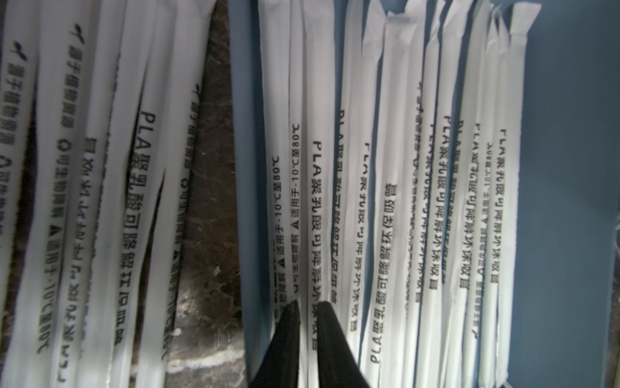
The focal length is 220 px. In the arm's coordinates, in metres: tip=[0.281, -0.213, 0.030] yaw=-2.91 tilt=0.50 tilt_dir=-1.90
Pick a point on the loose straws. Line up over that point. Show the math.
Loose straws: pixel (100, 168)
Going straight down, the gripper lands at: (301, 305)
Error right in the image ≈ -0.079 m
Error up in the image ≈ 0.059 m
Image right, in the arm's axes = (cos(yaw), sin(yaw)) = (cos(-2.91), sin(-2.91)) = (-0.973, -0.230)
Image up, in the arm's axes = (-sin(yaw), cos(yaw)) = (0.230, -0.973)
Move = error right · image right + error up · image up = -0.079 · (-0.973, -0.230) + 0.059 · (0.230, -0.973) = (0.090, -0.039) m
Goal = tip + move = (0.281, -0.213) + (0.090, -0.039) = (0.371, -0.252) m
Distance to move = √(0.090² + (-0.039)²) = 0.098 m
Lined up before the move (within 0.02 m)? 0.098 ≥ 0.02, so no
